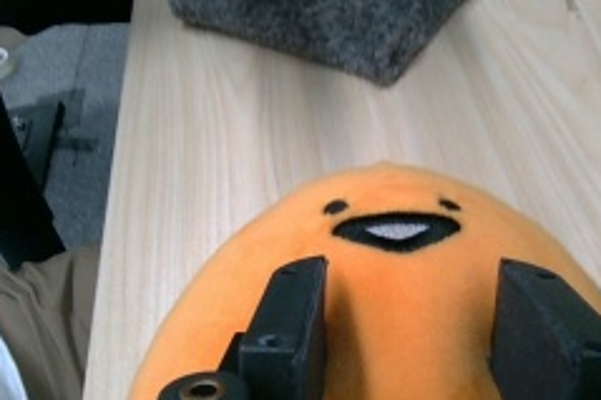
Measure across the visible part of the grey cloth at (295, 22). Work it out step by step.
True span: about 15.6 cm
Edge pixels: (184, 22), (446, 22)
Apparent span = 446 - 184 = 262 px
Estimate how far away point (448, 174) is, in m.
0.252
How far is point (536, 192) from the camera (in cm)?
24.2
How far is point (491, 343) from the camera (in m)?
0.088
